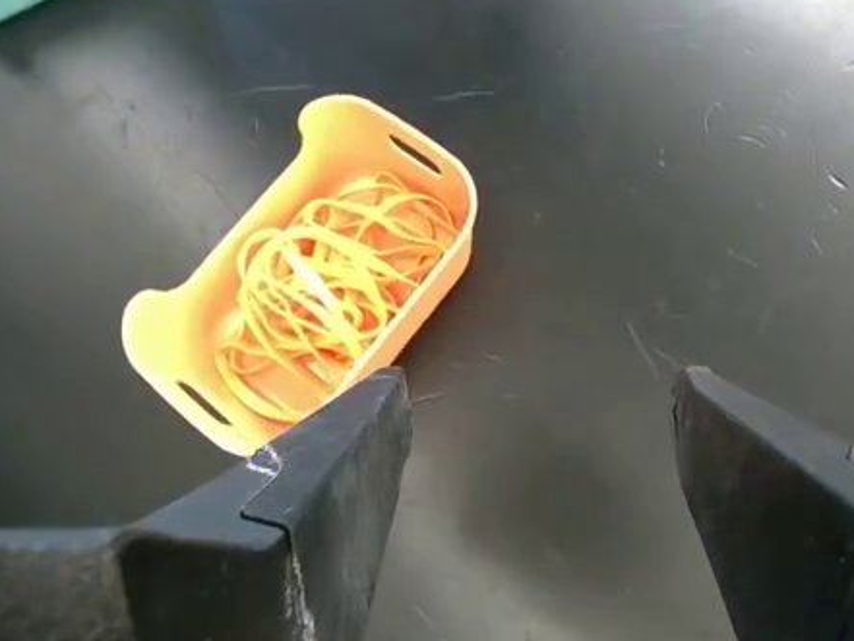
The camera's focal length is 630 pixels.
Operator: Aligning with the orange basket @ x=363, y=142. Lateral correction? Vertical correction? A rough figure will do. Write numbers in words.
Robot: Left by three inches / up by one inch.
Operator: please estimate depth for the orange basket
A rough figure will do. Write numbers in words.
Robot: Twelve inches.
